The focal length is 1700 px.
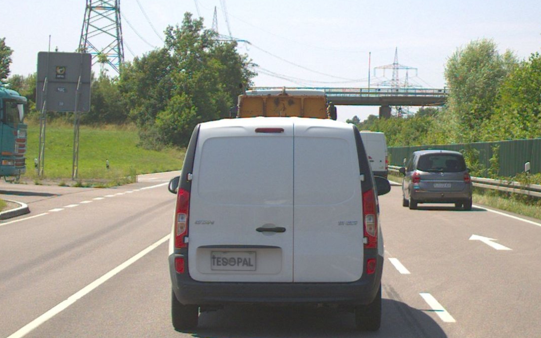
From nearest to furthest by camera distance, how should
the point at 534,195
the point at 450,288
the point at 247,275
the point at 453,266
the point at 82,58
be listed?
the point at 247,275 < the point at 450,288 < the point at 453,266 < the point at 534,195 < the point at 82,58

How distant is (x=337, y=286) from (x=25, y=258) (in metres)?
10.9

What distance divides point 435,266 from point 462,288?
342 centimetres

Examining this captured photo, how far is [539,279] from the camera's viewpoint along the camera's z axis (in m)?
20.6

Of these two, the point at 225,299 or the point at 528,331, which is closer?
the point at 225,299

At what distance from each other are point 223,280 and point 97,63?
60.6m

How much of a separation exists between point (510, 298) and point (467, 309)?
1.34 metres

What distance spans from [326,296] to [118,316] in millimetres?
2841

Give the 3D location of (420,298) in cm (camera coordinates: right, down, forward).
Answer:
(155, 132, 1749)

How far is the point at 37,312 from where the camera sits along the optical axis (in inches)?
625

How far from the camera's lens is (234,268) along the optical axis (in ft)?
44.1

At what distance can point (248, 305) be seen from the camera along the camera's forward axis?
44.0 feet

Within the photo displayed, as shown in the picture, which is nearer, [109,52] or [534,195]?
[534,195]

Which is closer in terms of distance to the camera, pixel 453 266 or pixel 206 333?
pixel 206 333

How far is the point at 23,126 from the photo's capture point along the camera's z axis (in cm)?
5396

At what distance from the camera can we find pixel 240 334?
46.2ft

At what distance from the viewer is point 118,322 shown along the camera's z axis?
15.0m

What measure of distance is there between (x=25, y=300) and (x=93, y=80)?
2231 inches

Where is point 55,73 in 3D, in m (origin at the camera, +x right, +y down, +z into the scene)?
(-9.24, -4.07, 73.47)

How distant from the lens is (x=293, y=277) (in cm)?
1338

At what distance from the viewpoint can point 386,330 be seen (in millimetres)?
13605

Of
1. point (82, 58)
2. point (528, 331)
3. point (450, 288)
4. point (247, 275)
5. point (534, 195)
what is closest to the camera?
point (247, 275)

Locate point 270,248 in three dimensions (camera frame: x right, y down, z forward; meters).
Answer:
(0.00, 0.62, 13.38)
